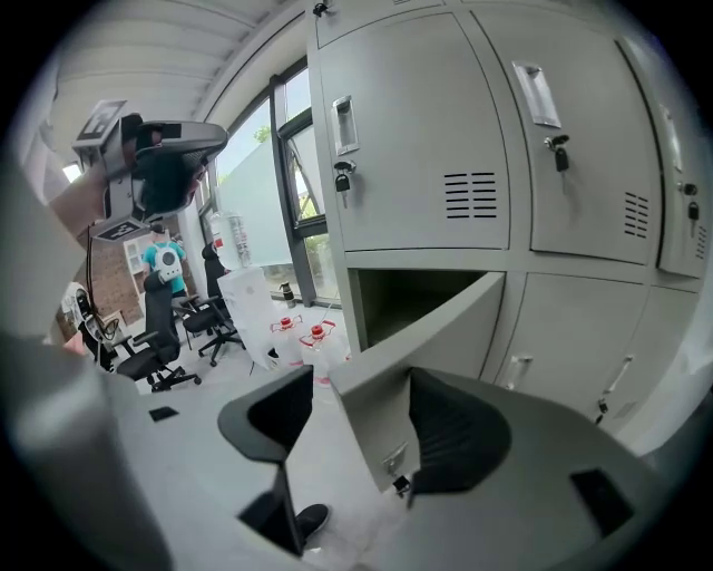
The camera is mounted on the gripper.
Estimate, in the real 3D scene, the distance from the open door at (446, 325) to pixel (281, 273).
(A) 1.0 m (B) 1.8 m (C) 0.3 m (D) 0.5 m

B

How far is pixel (275, 297) to pixel (314, 299)?
(A) 0.5 m (B) 0.4 m (C) 0.8 m

A

Let me know the depth of the open door at (446, 325). Round it.

0.1 m

